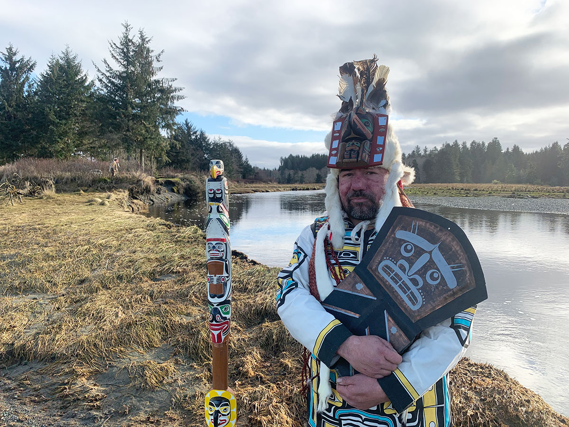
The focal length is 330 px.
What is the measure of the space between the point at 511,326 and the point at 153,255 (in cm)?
566

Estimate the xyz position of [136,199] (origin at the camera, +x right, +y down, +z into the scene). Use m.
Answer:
(-8.05, -0.74, 17.78)

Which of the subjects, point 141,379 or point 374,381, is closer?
point 374,381

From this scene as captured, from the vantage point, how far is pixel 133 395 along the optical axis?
260 centimetres

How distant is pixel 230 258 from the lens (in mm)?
2193

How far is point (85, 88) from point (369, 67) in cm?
3150

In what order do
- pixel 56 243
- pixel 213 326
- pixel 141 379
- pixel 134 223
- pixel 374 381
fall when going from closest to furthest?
pixel 374 381
pixel 213 326
pixel 141 379
pixel 56 243
pixel 134 223

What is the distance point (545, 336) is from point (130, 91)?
81.3 feet

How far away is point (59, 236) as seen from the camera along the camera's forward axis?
699 centimetres

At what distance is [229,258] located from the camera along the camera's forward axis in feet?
7.18

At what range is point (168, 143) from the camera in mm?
24609

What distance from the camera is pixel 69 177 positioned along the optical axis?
17484 mm

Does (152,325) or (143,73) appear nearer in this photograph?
(152,325)

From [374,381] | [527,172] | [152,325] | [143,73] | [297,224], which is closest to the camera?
[374,381]

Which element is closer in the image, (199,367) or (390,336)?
(390,336)

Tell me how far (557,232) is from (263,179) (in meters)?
55.9

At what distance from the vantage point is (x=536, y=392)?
2.88 meters

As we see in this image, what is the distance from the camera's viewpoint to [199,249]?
673cm

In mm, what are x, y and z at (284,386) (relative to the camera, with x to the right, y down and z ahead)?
(-2, 1420, 2680)

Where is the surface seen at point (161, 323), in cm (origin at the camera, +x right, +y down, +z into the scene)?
(-134, 120, 356)

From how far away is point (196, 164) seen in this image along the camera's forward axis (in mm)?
42906

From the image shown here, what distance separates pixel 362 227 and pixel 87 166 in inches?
842

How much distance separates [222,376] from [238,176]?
52930mm
